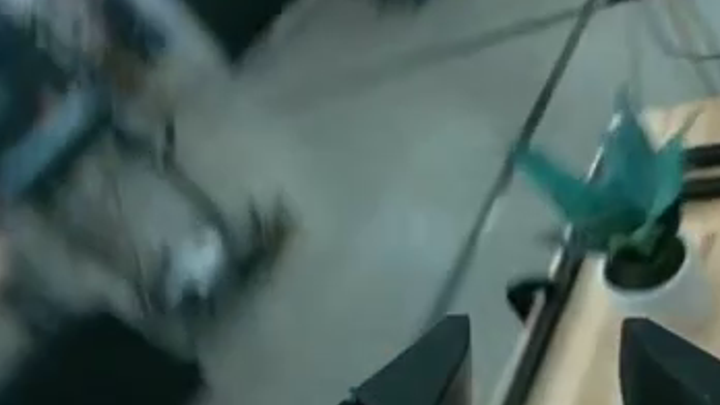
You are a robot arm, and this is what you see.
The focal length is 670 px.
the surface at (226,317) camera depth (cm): 316
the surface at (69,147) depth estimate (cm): 301
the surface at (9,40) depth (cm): 295
